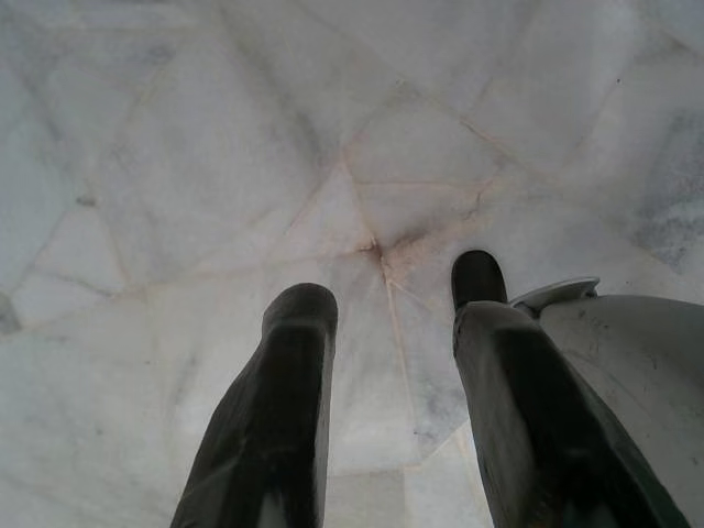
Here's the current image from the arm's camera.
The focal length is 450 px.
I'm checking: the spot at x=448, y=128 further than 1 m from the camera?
No.

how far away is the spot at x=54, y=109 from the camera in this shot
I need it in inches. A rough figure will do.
~28 in.

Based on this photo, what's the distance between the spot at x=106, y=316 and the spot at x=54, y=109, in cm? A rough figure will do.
~35 cm.

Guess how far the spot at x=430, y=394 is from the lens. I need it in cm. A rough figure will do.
~65 cm.

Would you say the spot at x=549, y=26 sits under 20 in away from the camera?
No.

